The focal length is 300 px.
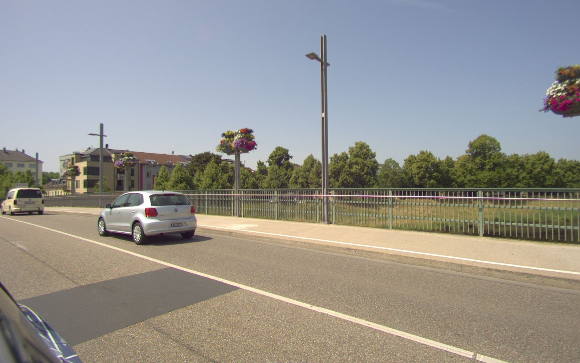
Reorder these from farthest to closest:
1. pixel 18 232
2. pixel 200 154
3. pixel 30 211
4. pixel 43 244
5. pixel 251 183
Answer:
1. pixel 200 154
2. pixel 251 183
3. pixel 30 211
4. pixel 18 232
5. pixel 43 244

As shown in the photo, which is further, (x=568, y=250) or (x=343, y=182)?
(x=343, y=182)

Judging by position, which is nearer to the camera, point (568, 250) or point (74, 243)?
point (568, 250)

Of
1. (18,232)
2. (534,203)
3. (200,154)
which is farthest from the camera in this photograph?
(200,154)

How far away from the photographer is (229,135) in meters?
14.6

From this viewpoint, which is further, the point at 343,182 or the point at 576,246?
the point at 343,182

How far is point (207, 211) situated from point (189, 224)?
2.55 feet

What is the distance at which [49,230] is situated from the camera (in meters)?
11.5

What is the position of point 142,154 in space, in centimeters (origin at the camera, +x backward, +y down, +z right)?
(-7885, -671, -3749)

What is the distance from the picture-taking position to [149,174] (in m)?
74.3

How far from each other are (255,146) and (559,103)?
10.5m

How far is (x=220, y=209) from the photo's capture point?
15.1 meters

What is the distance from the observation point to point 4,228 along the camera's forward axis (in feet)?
39.5

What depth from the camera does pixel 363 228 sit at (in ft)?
33.0

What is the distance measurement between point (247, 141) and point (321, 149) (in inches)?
156

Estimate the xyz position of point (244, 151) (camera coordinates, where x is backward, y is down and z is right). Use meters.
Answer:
(-14.08, -1.33, -1.91)

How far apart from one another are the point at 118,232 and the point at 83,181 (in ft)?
225

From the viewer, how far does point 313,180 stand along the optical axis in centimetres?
7645

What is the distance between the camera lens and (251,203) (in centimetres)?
1370

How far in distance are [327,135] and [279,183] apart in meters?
56.3

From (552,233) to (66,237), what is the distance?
44.2 feet

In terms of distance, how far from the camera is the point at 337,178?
77934mm

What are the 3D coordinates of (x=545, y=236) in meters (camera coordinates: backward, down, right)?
(-7.29, 1.32, 6.29)
